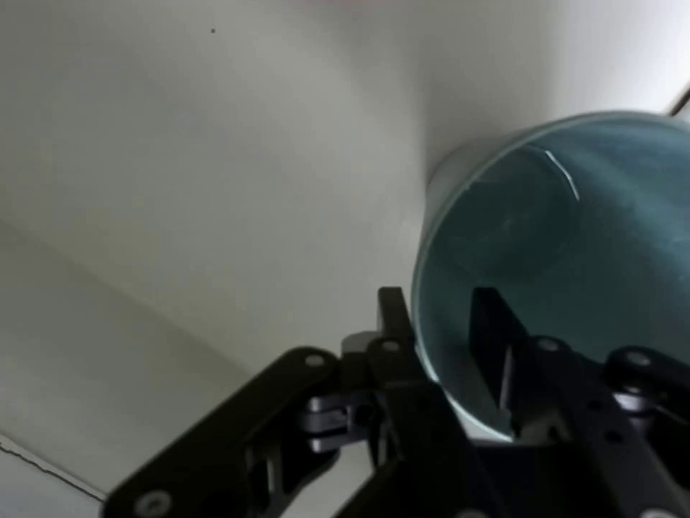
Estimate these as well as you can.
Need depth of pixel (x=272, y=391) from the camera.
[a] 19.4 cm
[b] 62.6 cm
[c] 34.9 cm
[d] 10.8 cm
d

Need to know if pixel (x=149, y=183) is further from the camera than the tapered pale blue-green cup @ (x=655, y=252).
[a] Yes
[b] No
a

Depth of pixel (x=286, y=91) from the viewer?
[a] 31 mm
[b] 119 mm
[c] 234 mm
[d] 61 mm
c

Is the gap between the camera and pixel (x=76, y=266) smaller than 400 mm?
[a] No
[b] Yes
b

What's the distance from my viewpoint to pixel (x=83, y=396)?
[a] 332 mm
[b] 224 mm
b

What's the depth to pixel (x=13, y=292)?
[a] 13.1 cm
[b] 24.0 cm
b

